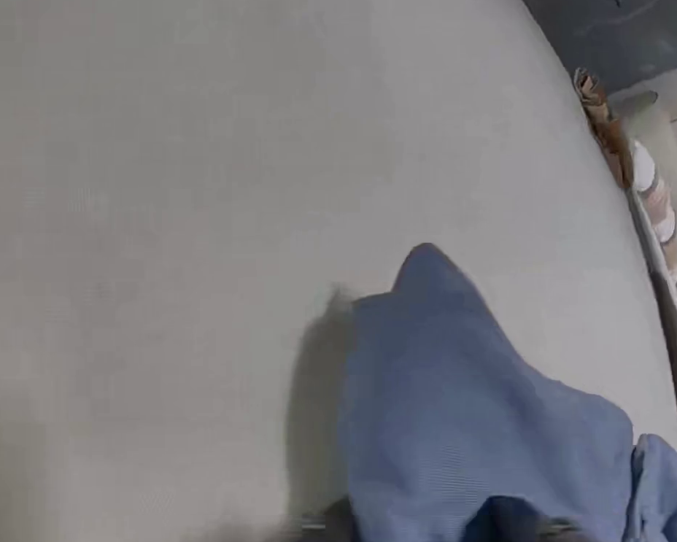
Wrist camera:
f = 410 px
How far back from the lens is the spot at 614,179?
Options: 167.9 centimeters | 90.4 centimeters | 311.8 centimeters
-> 90.4 centimeters
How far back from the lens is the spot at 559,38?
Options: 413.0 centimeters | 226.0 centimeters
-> 226.0 centimeters
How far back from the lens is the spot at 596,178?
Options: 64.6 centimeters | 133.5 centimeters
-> 64.6 centimeters
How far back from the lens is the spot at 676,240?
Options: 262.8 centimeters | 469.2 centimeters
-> 262.8 centimeters
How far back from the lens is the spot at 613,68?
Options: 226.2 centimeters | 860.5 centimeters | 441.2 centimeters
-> 226.2 centimeters
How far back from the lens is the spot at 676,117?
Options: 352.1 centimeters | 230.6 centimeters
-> 230.6 centimeters
